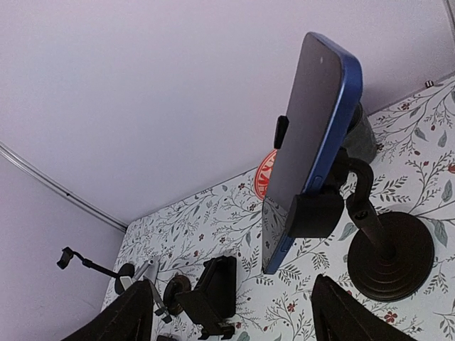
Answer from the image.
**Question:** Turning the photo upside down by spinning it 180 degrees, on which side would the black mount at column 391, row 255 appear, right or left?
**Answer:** Left.

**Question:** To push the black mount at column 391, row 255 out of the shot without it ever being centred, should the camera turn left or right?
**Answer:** Left.

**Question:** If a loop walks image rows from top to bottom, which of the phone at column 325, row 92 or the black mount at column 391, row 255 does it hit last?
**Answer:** The black mount.

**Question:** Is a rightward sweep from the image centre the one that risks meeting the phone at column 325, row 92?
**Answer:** Yes.

